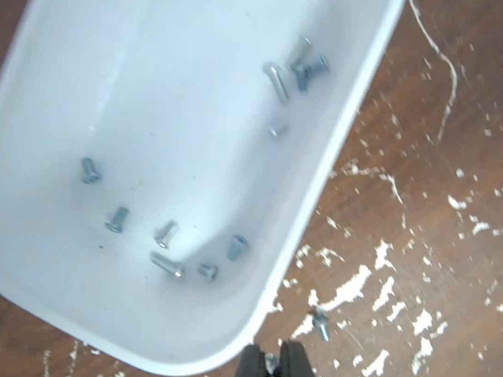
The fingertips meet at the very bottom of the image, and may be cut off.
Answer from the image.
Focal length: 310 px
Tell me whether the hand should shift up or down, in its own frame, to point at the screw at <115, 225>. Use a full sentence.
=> For pointing at the screw at <115, 225>, the required vertical shift in the tool frame is down.
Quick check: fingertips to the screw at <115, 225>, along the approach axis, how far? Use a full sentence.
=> The fingertips would draw even with the screw at <115, 225> after a forward move of 11.4 cm.
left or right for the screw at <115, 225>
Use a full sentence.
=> Aligning the TCP with the screw at <115, 225> requires a shift to the left.
